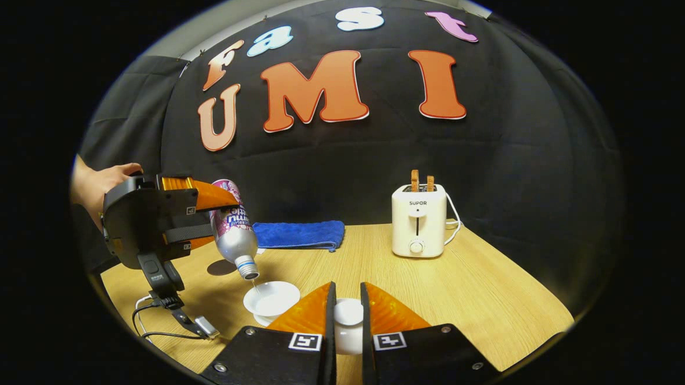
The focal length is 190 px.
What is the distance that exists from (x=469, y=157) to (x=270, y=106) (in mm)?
716

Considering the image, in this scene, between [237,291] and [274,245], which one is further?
[274,245]

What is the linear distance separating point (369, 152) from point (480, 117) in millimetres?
403

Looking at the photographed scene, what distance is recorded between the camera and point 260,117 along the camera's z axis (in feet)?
1.984

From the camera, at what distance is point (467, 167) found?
0.501m

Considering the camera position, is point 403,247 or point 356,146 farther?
point 356,146

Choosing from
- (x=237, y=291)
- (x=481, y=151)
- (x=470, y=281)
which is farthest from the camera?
(x=481, y=151)

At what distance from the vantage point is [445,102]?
0.449 meters

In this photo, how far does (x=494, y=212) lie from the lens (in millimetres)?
497

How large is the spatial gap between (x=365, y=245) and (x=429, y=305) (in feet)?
0.970

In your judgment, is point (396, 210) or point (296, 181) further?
point (296, 181)

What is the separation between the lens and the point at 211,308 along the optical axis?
0.211 meters

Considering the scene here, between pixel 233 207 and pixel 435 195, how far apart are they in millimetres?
370

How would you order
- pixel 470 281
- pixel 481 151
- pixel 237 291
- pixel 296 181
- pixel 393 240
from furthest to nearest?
1. pixel 296 181
2. pixel 481 151
3. pixel 393 240
4. pixel 237 291
5. pixel 470 281

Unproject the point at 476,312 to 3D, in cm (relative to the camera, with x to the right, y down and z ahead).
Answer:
(20.0, 19.8, 16.3)

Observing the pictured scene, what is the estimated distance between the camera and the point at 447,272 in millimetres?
299

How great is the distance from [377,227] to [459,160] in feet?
1.244

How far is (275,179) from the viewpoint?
65.7 centimetres

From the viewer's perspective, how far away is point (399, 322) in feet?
0.253

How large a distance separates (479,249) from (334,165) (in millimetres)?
517

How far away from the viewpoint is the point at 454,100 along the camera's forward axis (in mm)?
434

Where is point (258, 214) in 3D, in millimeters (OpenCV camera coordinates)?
(-344, 101, 708)

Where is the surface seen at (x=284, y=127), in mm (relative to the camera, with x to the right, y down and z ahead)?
(-205, -262, 599)
